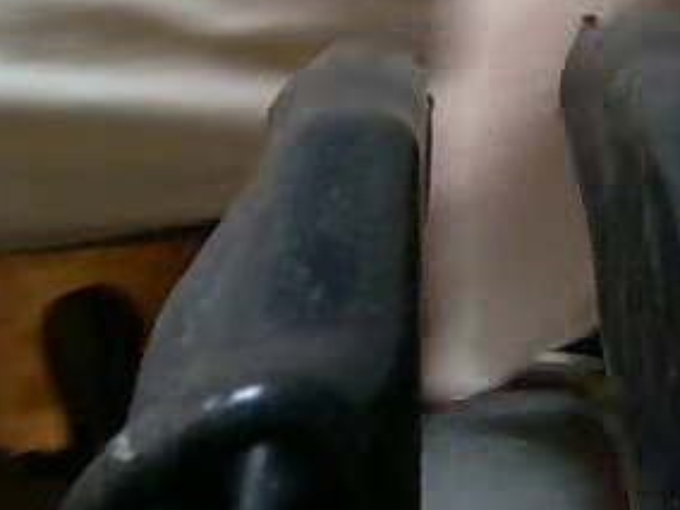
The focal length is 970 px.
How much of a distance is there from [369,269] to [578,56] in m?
0.039

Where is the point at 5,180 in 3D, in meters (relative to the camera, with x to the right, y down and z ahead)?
(-0.092, -0.022, 0.285)

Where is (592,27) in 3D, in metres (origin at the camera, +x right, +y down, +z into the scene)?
(0.024, -0.022, 0.089)

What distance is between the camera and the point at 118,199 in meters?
0.296

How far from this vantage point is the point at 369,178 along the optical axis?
0.213ft

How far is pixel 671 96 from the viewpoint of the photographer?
68 mm

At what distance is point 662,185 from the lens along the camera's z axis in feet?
0.208

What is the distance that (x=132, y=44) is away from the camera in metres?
0.251

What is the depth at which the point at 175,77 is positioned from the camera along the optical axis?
25.3 cm

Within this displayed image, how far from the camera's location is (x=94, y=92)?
259 millimetres

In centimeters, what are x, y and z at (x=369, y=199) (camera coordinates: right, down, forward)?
(0.2, -0.4, 6.3)

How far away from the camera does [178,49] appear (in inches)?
9.79

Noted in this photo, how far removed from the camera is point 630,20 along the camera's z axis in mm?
83
